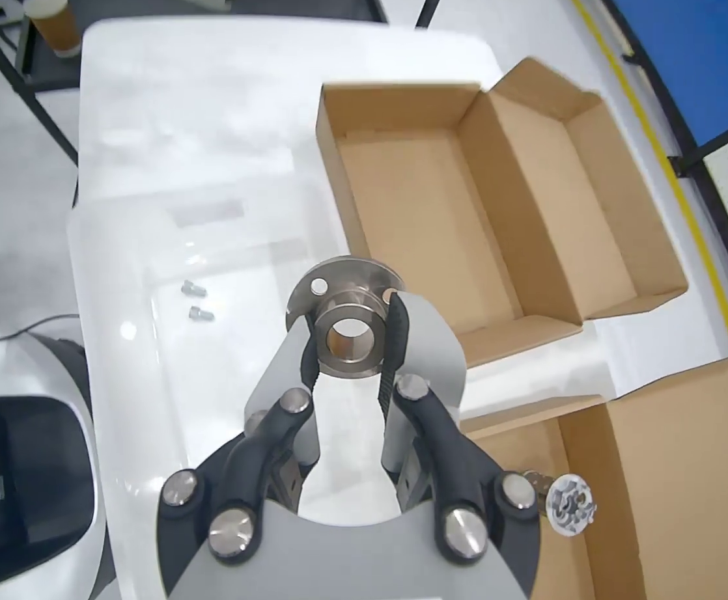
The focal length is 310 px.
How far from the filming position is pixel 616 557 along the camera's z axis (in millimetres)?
299

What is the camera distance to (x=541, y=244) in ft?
1.177

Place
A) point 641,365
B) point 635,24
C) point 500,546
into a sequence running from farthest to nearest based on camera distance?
point 635,24, point 641,365, point 500,546

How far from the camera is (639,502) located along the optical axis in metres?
0.286

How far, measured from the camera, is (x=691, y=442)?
308mm

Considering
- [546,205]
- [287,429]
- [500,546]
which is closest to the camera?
[500,546]

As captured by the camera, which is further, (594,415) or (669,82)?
(669,82)

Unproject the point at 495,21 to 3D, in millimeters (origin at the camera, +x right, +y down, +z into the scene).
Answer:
(643, -1360, 1453)

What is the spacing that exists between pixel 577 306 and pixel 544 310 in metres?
0.039

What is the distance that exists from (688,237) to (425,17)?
1577mm

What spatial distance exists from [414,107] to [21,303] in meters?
1.033

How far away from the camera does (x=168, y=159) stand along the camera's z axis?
335 millimetres

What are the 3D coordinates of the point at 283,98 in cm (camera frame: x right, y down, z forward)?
(-10.2, -25.1, 39.0)

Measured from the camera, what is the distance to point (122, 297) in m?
0.288

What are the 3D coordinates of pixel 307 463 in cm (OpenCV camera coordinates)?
(-1.7, 4.9, 9.2)

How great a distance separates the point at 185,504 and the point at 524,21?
2241mm

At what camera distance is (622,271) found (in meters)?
0.424

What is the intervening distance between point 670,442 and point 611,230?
0.280 metres

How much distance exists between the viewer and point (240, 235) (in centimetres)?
33.3

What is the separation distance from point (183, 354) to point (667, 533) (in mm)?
509

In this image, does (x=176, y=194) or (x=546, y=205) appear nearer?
(x=176, y=194)

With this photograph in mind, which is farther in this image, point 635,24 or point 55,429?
point 635,24

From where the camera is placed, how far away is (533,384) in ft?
1.217
